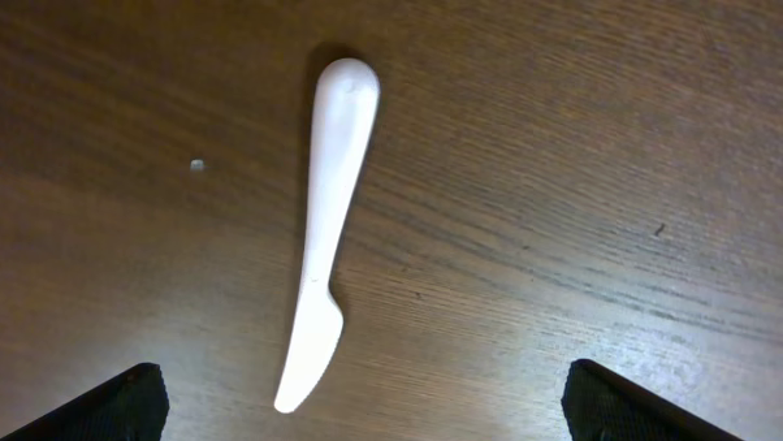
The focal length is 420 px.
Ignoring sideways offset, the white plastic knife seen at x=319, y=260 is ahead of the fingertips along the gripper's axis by 3 in.
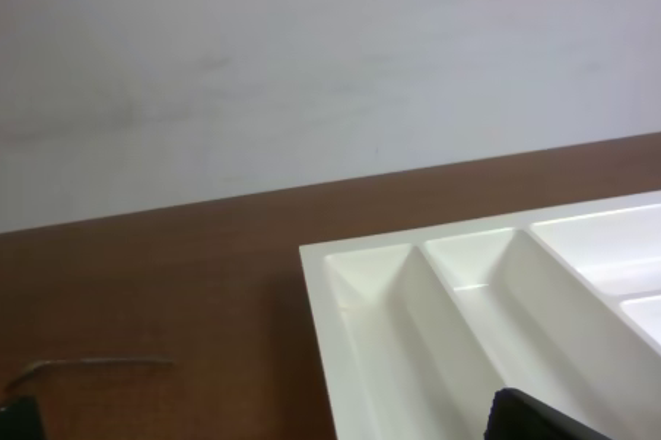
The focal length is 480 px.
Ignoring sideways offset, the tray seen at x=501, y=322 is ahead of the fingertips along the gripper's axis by 9 in.
